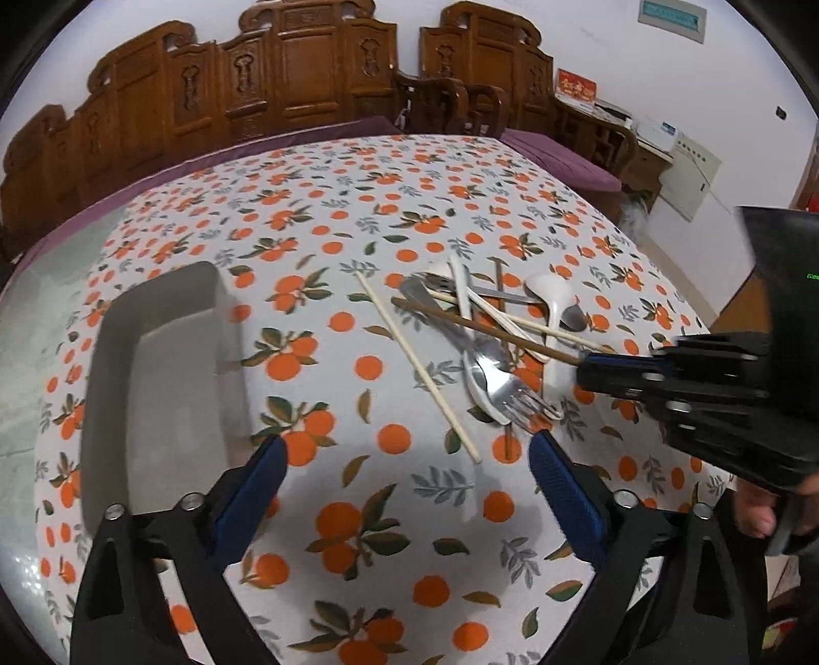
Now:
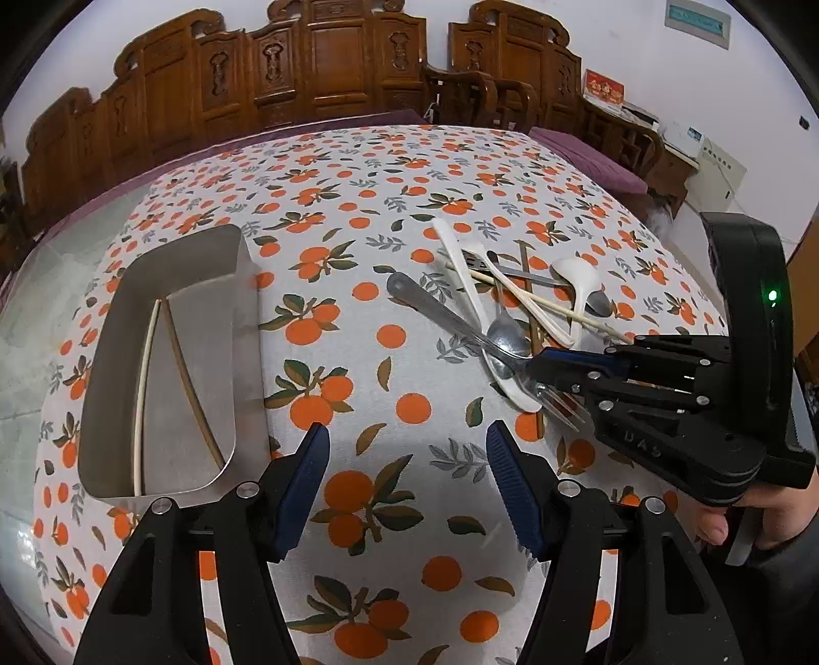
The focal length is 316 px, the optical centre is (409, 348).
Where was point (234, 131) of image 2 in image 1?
[206, 145]
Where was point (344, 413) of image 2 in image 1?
[328, 447]
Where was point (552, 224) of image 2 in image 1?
[525, 236]
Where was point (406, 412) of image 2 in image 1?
[387, 442]
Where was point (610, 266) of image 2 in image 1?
[584, 277]
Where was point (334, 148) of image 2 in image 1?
[305, 165]
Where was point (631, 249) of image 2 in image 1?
[605, 256]
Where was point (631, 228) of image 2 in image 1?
[606, 233]
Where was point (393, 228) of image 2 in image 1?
[366, 252]
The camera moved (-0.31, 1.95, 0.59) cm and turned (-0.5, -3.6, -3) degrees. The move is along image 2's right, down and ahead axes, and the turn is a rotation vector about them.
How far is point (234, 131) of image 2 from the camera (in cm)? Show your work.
In image 1: (206, 145)
Lens distortion: too large to triangulate
Estimated depth ≈ 85.1 cm
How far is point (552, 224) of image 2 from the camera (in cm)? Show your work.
In image 1: (525, 236)
Lens distortion: too large to triangulate
Estimated depth ≈ 33.9 cm
